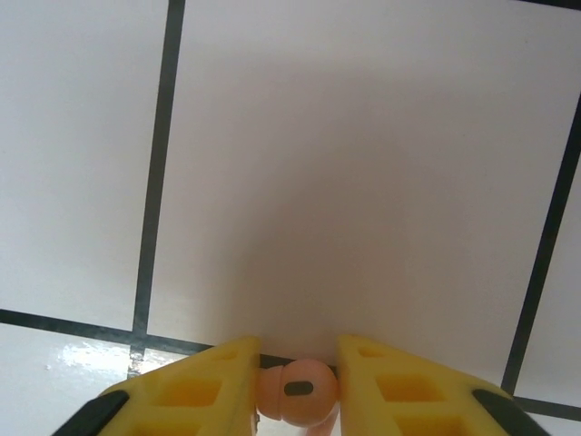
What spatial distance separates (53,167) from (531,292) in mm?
126

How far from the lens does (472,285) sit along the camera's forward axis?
0.091 m

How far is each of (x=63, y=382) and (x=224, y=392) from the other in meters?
0.063

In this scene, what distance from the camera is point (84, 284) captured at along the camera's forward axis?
94 millimetres

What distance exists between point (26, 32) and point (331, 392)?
11.4 centimetres

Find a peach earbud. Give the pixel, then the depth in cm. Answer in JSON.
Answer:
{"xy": [299, 391], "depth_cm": 8.4}

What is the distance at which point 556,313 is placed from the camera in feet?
0.301

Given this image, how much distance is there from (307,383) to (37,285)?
0.075 metres

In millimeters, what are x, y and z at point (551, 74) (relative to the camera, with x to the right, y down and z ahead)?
(62, -35, 84)

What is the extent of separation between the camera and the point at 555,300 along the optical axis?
0.299ft

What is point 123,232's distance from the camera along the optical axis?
0.301 feet

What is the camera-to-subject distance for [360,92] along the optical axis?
0.085 m

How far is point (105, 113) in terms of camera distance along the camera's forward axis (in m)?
0.088

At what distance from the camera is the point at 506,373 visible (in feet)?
0.309

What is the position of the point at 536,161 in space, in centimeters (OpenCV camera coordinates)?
(6.0, -1.5, 8.7)
